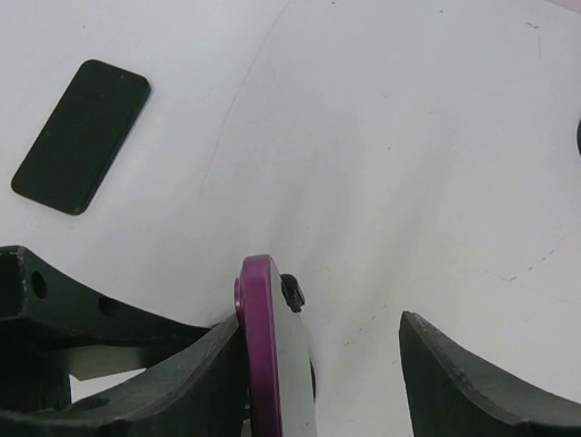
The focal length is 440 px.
max dimension of the phone near <61, 172> - 148 millimetres.
the phone near <61, 172> range from camera - 395 millimetres.
